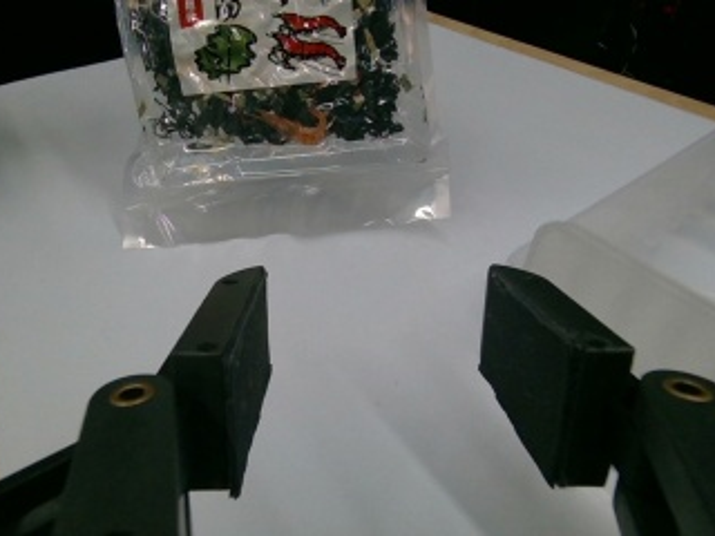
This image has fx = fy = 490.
How far away from the viewer does point 34,101 sit in centimeters? Return JSON. Answer: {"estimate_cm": 42.2}
Locate any container and estimate the distance from the camera (centimeters). Return JSON. Answer: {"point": [691, 235], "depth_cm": 28.7}
Point 593,54 or point 383,465, farther from camera? Return JSON. Answer: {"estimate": "point 593,54"}
